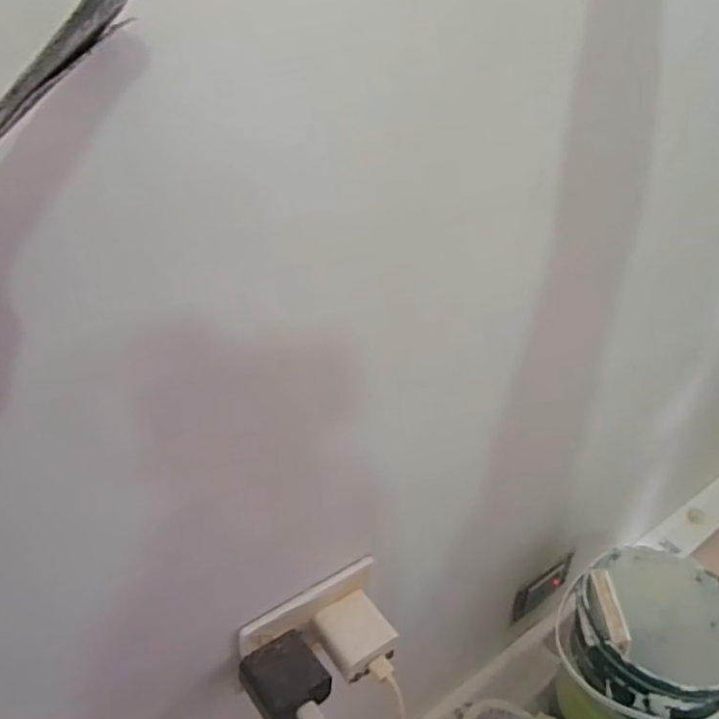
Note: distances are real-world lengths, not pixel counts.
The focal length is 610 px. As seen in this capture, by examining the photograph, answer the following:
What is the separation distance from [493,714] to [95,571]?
1.839 feet

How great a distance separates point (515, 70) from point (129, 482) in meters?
0.34

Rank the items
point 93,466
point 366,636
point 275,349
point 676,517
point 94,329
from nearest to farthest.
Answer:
point 94,329 → point 93,466 → point 275,349 → point 366,636 → point 676,517

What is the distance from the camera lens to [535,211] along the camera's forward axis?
44.2cm

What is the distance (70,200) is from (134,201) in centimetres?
2.6

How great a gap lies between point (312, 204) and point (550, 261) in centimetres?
21.6

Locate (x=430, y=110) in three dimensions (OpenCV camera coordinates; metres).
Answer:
(0.045, -0.154, 0.371)

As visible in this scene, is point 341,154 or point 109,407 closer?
point 109,407

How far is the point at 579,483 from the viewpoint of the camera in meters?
0.72

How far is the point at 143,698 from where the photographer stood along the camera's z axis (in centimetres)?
43.9

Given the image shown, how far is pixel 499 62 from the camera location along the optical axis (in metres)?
0.37

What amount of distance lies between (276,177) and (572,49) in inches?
8.42

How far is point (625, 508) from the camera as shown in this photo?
89.1 cm

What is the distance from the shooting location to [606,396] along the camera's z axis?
0.67 m

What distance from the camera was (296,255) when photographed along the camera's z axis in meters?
0.36

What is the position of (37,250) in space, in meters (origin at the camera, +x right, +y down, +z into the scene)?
(-0.132, -0.046, 0.264)

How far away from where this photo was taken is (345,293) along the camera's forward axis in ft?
1.28

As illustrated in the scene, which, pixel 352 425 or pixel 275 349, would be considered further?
pixel 352 425

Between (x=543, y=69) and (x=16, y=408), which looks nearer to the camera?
(x=16, y=408)

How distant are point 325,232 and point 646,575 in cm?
64.2

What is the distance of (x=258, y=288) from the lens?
0.35m

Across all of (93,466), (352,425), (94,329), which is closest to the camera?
(94,329)

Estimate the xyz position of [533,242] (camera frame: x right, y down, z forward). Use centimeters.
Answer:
(13.4, -9.1, 45.7)
